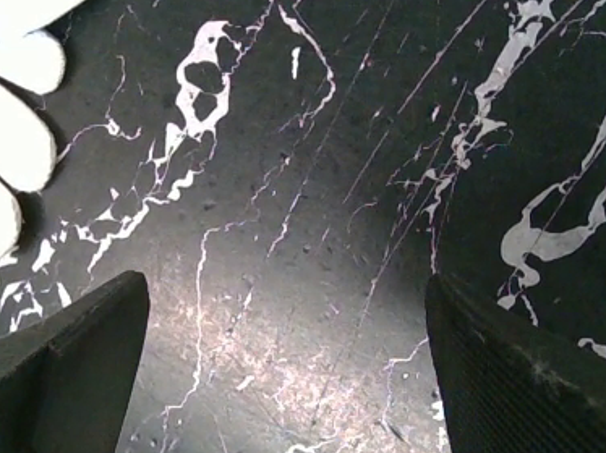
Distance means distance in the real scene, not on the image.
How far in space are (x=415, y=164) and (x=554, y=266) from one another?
53 mm

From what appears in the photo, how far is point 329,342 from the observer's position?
0.22 metres

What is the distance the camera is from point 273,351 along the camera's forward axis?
0.23 metres

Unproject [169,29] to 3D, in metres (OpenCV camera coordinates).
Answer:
(-0.050, -0.074, 0.236)

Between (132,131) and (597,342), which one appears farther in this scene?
(132,131)

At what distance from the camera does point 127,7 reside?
24.2 cm

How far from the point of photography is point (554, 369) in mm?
88

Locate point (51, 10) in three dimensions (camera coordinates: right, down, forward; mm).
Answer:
(-98, -84, 242)

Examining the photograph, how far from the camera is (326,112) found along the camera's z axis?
21.6cm

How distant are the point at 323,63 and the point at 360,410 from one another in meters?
0.12

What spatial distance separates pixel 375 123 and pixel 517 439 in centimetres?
13.6

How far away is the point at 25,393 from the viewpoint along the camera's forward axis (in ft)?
0.27

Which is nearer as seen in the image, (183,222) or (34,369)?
(34,369)

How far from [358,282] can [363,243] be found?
0.01 meters

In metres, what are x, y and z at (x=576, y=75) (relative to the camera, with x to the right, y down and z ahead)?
(0.082, -0.046, 0.190)

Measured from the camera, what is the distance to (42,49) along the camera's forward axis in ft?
0.81

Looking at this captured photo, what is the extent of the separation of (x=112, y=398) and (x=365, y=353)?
11.0 centimetres

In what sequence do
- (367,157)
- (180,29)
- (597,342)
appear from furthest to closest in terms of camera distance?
(180,29) > (367,157) > (597,342)

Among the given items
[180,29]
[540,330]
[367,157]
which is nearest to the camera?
[540,330]

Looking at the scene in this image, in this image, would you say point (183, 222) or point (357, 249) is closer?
point (357, 249)

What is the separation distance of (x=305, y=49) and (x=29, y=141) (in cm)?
11.8

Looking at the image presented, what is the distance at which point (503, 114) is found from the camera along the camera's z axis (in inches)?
7.76

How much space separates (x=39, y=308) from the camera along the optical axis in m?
0.26
